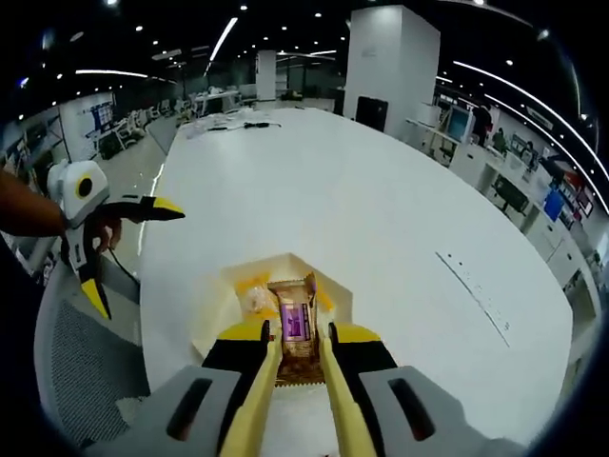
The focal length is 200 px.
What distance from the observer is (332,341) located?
7.9 centimetres

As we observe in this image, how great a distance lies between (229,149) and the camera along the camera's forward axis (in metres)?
0.715

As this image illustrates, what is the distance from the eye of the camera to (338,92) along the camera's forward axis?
2.829 meters

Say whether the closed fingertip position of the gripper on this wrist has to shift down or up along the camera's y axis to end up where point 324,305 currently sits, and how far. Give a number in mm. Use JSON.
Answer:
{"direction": "down", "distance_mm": 45}

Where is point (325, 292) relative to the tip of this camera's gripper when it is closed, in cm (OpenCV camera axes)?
(2.5, 3.0, 15.5)

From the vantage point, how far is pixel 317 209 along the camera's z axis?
44.8 cm

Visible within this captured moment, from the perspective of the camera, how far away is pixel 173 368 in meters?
0.188

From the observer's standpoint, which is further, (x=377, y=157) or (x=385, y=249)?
(x=377, y=157)

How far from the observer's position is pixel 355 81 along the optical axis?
227.8 cm

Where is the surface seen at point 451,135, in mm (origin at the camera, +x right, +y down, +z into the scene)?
(1686, -1105, 1586)

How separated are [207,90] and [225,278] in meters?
6.039

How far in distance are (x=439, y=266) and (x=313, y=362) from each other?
36.7 centimetres

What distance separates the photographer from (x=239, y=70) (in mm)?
3998

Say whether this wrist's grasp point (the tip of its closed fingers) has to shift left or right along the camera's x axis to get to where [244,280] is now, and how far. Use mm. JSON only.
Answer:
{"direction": "left", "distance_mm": 97}

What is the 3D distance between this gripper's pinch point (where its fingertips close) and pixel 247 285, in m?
0.177

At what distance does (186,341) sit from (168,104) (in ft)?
20.684

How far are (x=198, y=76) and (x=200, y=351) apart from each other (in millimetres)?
6229

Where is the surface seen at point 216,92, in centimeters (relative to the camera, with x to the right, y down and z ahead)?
(-231.0, -386.0, 414.7)

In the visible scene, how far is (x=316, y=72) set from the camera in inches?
157.69

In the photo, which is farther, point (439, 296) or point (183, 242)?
point (183, 242)

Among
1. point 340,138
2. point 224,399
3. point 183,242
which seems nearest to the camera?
point 224,399

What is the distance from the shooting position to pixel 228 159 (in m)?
0.642

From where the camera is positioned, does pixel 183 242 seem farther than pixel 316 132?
No

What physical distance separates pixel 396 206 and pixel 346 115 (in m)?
2.843

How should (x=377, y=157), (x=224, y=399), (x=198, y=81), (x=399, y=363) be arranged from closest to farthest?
1. (x=224, y=399)
2. (x=399, y=363)
3. (x=377, y=157)
4. (x=198, y=81)

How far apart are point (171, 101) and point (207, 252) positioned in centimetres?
614.3

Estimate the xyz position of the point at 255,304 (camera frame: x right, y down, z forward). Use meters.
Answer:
(-0.060, 0.092, 0.250)
